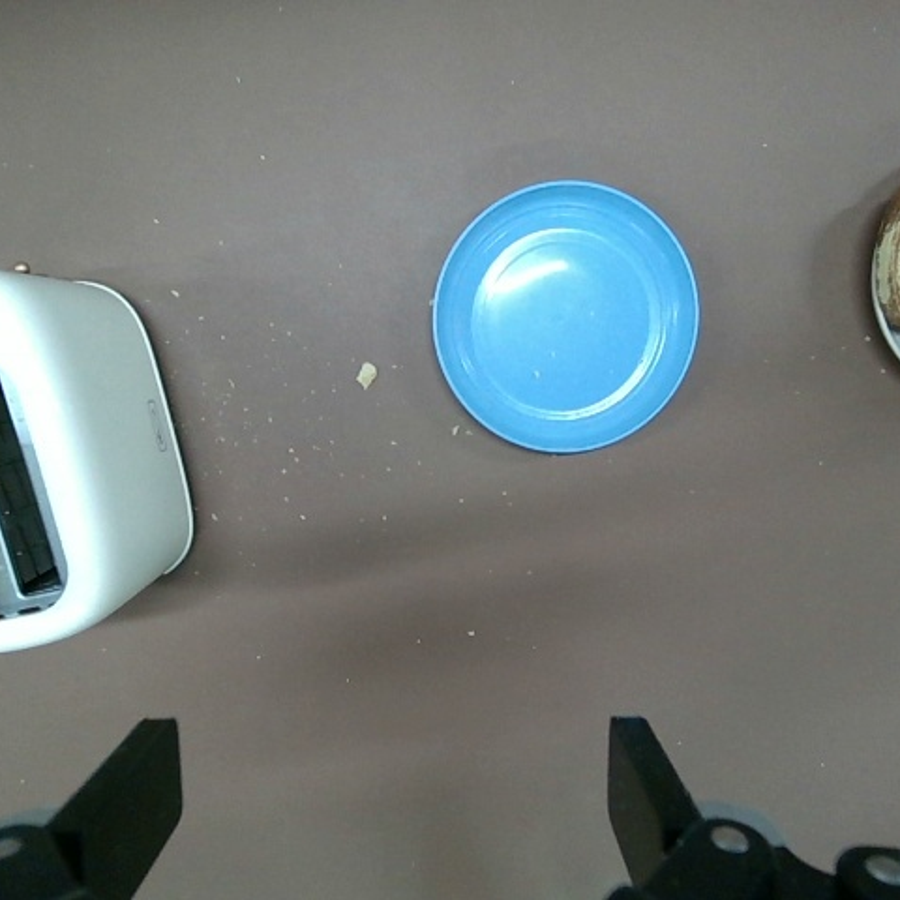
A card covers exactly one half of the image, left or right. Which half must it be if the toaster is showing?
=> Right
If a grasp were aimed at the exact centre of this view, on which side of the gripper would the toaster be, left or right?
=> Left
